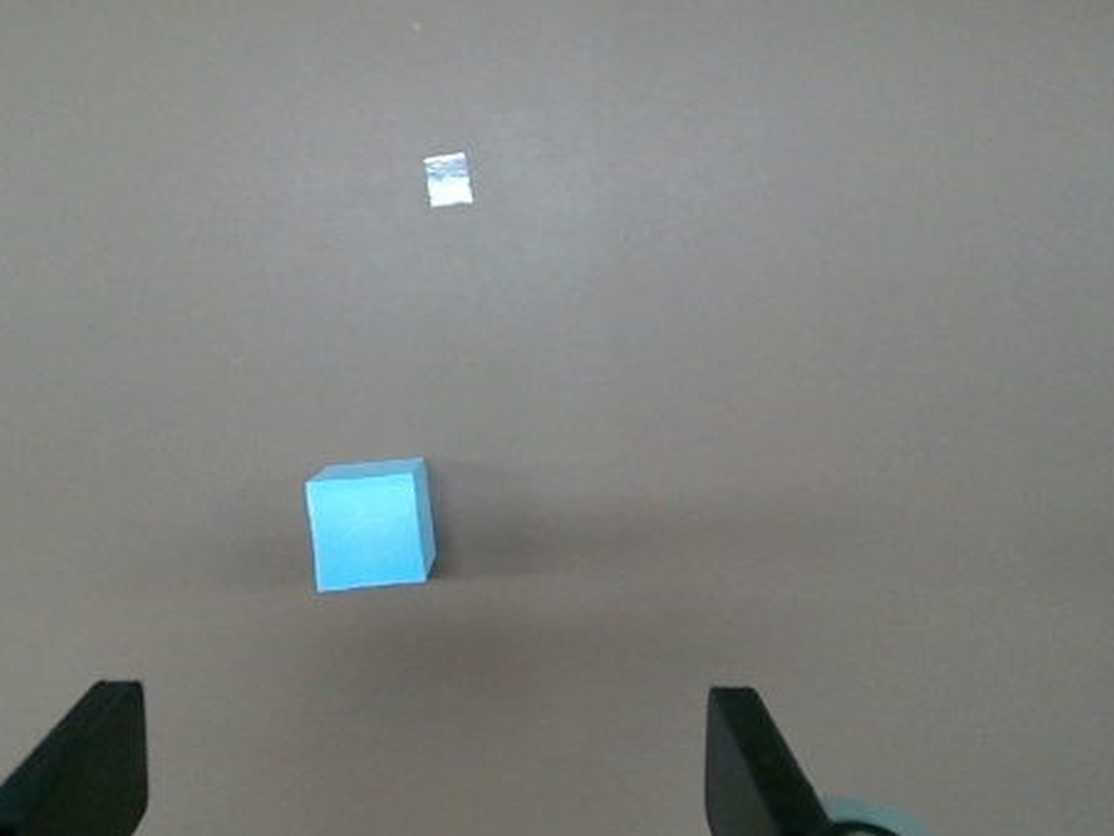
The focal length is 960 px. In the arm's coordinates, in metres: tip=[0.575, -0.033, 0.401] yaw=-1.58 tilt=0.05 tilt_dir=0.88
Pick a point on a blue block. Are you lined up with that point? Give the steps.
Blue block: at (370, 507)
Where the gripper would land: (502, 412)
Error right in the image ≈ -0.071 m
Error up in the image ≈ -0.044 m
Image right, in the arm's axes = (cos(yaw), sin(yaw)) = (cos(-1.58), sin(-1.58)) = (-0.009, -1.000)
Image up, in the arm's axes = (-sin(yaw), cos(yaw)) = (1.000, -0.009)
Move = error right × image right + error up × image up = -0.071 × (-0.009, -1.000) + (-0.044) × (1.000, -0.009) = (-0.043, 0.071) m
New position = tip + move = (0.575, -0.033) + (-0.043, 0.071) = (0.532, 0.038) m
Length of the move = √((-0.043)² + 0.071²) = 0.083 m
Lined up (within 0.02 m)? 0.083 ≥ 0.02, so no
